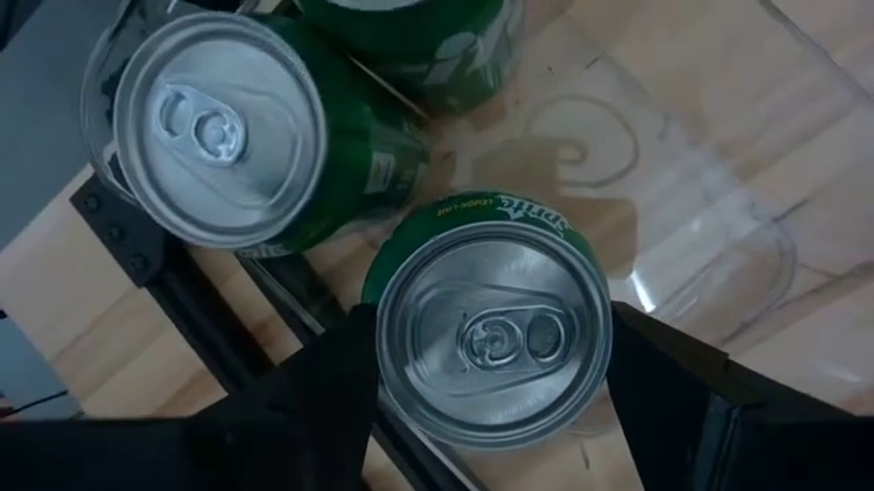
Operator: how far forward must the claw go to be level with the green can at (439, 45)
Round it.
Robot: 4cm
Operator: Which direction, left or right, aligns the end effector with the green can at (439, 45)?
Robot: left
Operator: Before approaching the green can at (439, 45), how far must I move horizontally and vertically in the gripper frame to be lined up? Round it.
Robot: left: 1cm and up: 7cm
